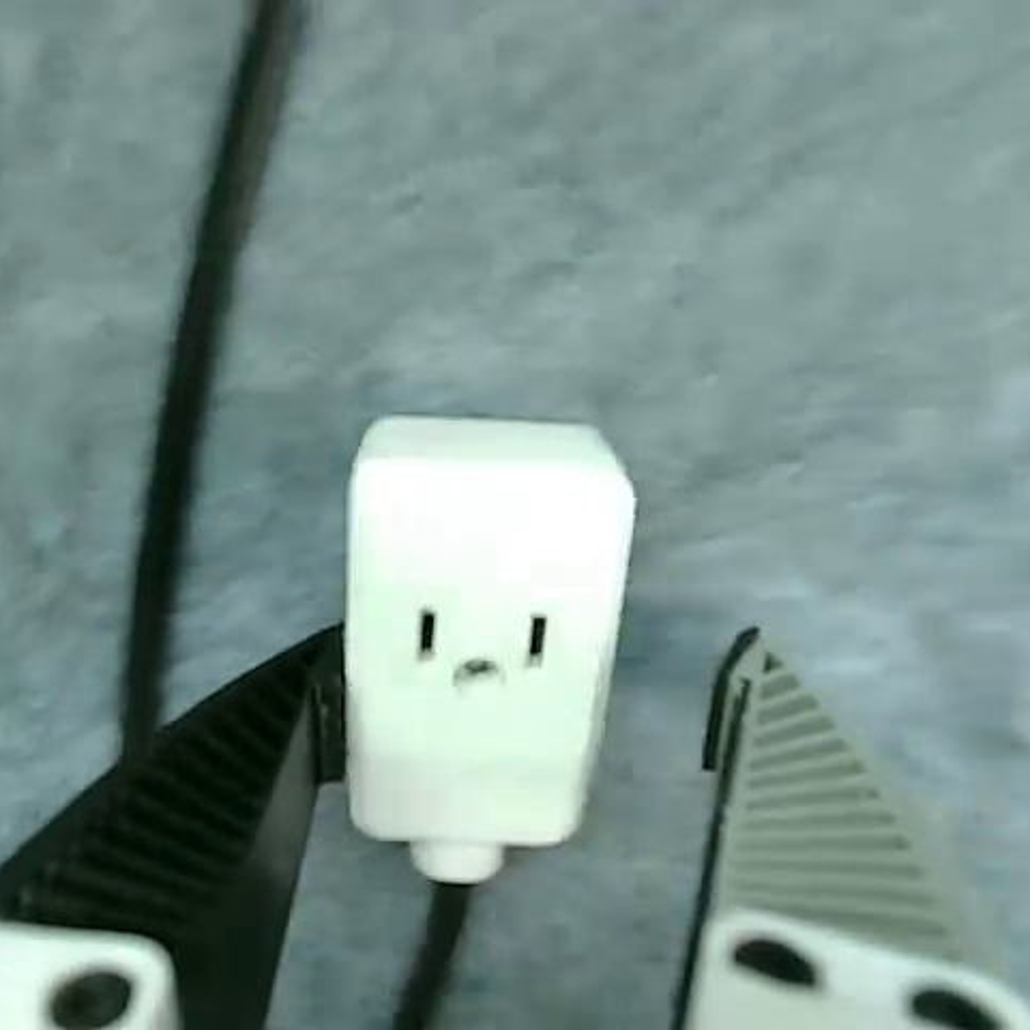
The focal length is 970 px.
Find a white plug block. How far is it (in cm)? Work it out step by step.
Pixel: (490, 526)
Endpoints: (347, 646), (613, 655)
Size in pixels = √((613 - 347)² + (655 - 646)²) = 266 px
Real size ≈ 3.0 cm
Depth = focal length × real size / size in pixels = 970 × 3.0 / 266 = 10.9 cm
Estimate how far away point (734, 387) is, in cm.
10.9
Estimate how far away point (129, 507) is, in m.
0.122
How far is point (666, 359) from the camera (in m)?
0.108
